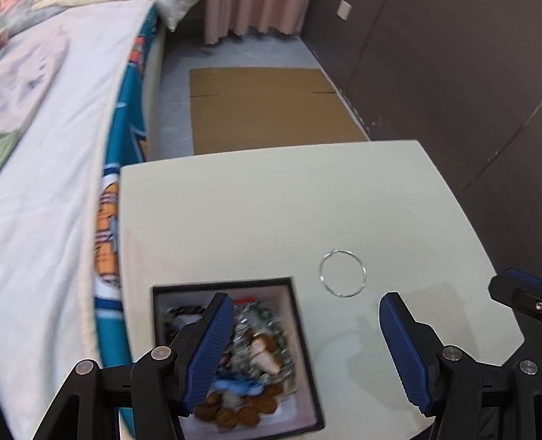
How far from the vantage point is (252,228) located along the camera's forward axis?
11.29 inches

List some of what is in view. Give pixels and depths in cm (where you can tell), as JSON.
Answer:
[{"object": "dark wall", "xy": [509, 43], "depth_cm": 40.8}, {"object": "black box", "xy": [303, 345], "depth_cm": 18.1}, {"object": "white table", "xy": [285, 199], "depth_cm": 31.2}, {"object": "bed", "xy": [42, 144]}, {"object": "thin silver wire bangle", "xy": [343, 273]}]

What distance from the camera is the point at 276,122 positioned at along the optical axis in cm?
105.6

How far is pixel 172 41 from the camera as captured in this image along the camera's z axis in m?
1.309

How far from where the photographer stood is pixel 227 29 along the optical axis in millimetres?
1267

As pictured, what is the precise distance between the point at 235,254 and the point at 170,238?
6.7 centimetres

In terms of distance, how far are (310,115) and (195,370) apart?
1.158 meters

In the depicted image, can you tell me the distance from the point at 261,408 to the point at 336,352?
0.287ft

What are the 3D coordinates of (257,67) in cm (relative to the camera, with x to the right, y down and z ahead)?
(-8.7, -75.6, 126.2)

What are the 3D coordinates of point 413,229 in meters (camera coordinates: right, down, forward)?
(0.176, 0.012, 0.317)

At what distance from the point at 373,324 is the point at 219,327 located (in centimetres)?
20.2

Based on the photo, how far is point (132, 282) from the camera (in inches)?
9.26

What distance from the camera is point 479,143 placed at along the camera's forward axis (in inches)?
23.55

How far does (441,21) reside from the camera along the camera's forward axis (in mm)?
596

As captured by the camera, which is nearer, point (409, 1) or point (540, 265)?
point (540, 265)

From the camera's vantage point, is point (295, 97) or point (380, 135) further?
point (295, 97)

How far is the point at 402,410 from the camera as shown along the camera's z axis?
202mm

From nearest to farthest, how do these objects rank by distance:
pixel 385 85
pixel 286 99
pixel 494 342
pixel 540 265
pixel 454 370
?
pixel 454 370 < pixel 494 342 < pixel 540 265 < pixel 385 85 < pixel 286 99
